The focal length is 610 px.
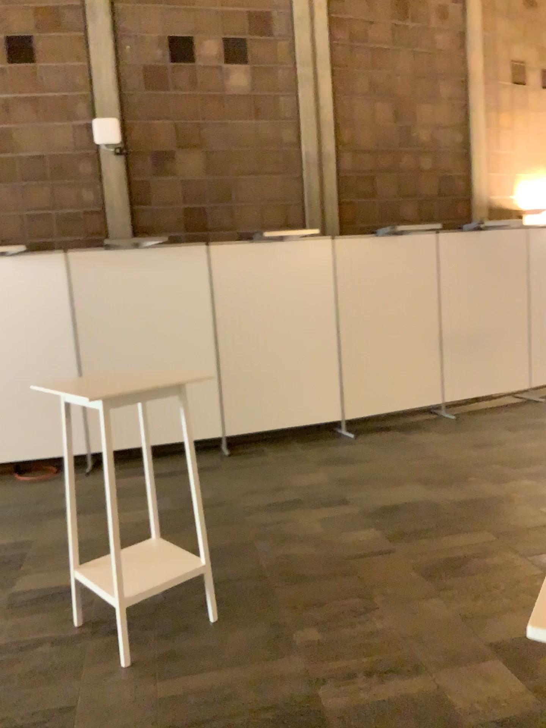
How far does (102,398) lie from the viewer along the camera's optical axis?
8.68 ft

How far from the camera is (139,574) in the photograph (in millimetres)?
2838

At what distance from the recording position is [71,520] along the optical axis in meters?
2.84

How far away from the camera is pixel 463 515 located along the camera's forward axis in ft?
12.8

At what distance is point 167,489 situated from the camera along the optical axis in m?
4.69

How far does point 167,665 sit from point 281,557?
1.04 metres

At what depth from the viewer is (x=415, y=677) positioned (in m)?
2.39

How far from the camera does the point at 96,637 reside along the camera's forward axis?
278 centimetres

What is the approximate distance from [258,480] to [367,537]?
1.37 meters

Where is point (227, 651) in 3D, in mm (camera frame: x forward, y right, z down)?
(2629, -190, 1270)

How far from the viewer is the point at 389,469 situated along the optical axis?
4883mm

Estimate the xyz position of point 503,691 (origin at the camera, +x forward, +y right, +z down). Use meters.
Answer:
(2.28, 0.86, 1.25)

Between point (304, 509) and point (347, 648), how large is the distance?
62.1 inches

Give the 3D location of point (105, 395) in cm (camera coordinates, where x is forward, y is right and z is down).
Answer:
(266, -72, 17)

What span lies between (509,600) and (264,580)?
3.94 feet

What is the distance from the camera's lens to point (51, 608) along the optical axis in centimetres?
306
